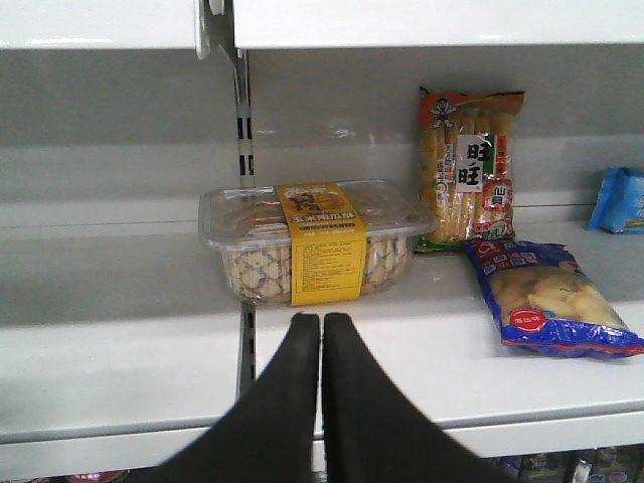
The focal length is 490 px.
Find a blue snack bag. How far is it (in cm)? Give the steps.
Location: (618, 213)
Opposite edges: (616, 168), (616, 232)
Span in the image = 232 - 168 = 64 px
Real span: about 8.8 cm
Distance from the camera = focal length * real span / span in the image = 490 * 8.8 / 64 = 67.4 cm
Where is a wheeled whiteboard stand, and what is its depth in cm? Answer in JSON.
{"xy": [380, 440], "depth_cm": 6.7}
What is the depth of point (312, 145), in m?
0.644
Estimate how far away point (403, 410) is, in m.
0.076
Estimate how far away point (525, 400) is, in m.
0.389
